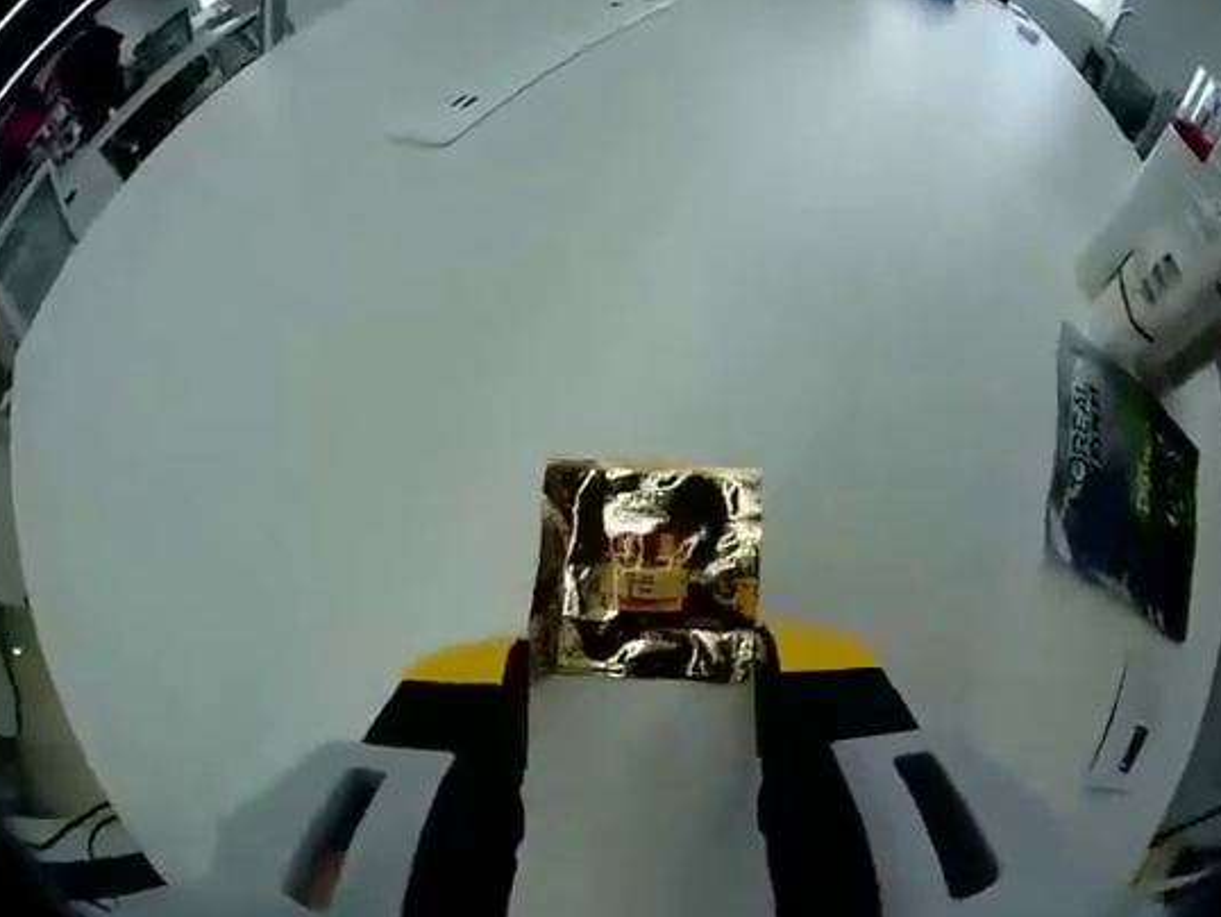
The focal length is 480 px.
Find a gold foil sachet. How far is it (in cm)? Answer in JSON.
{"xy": [647, 584], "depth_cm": 11.5}
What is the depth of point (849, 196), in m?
0.192
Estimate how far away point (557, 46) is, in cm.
26.6
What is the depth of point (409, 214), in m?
0.194
